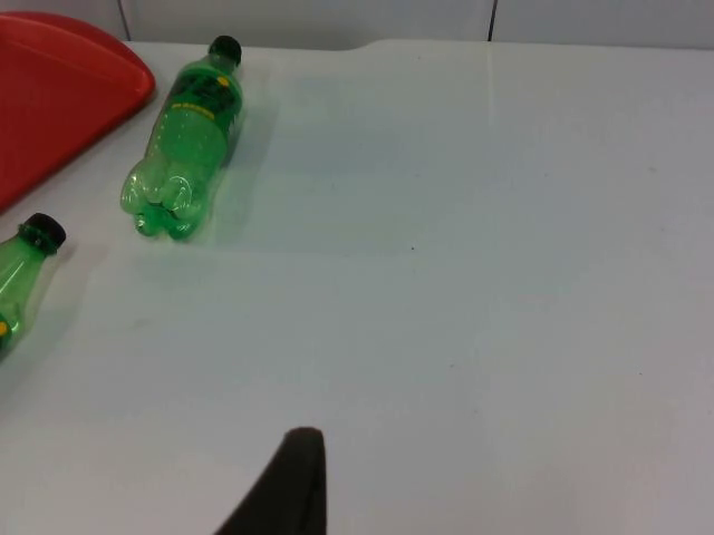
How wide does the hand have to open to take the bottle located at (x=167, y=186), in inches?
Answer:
2.3 in.
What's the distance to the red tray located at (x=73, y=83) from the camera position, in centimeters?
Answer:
66.9 cm.
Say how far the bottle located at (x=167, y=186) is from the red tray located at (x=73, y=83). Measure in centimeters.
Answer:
24.6 cm.
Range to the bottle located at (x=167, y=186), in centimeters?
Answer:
50.6 cm.
